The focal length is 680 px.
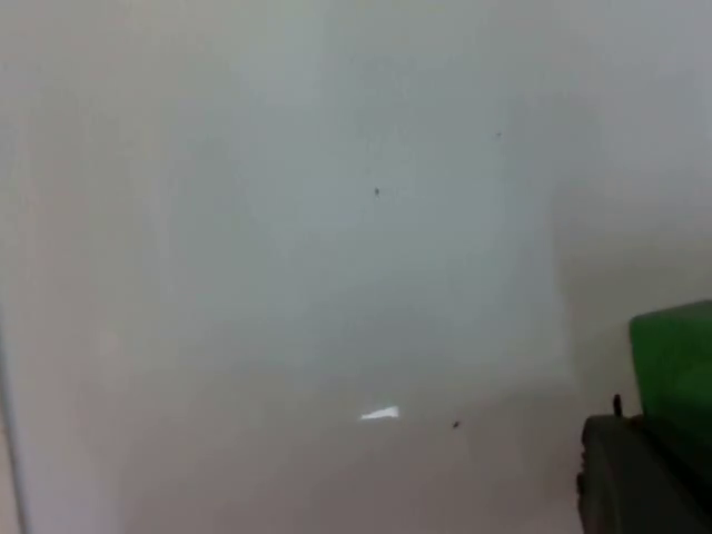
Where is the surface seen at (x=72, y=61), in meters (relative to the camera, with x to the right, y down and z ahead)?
(-0.046, -0.035, 0.110)

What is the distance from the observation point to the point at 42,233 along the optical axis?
0.350 ft

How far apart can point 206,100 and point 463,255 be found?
55 millimetres

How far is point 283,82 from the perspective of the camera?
0.12m

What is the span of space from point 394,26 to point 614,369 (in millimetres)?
82

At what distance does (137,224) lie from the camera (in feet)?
0.36

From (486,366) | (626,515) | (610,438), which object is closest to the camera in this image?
(626,515)

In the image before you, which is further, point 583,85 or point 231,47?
point 583,85

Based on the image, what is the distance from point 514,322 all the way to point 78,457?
81 millimetres

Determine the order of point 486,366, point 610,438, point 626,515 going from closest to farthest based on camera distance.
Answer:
point 626,515, point 610,438, point 486,366

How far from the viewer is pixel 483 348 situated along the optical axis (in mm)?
131

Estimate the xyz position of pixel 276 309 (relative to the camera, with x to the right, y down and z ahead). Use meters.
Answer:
(-0.015, 0.005, 0.118)

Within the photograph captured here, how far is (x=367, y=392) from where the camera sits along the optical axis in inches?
4.82

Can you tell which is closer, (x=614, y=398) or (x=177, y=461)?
(x=177, y=461)

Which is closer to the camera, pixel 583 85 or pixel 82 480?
pixel 82 480

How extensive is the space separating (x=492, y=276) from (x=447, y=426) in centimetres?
3.0

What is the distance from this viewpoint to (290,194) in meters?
0.12

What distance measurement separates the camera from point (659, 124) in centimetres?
15.1

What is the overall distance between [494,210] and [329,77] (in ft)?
0.13

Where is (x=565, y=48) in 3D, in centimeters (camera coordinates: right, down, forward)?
(4.3, -4.8, 14.4)

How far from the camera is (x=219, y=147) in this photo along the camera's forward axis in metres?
0.12

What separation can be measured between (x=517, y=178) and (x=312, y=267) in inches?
1.85

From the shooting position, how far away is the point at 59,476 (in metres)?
0.10
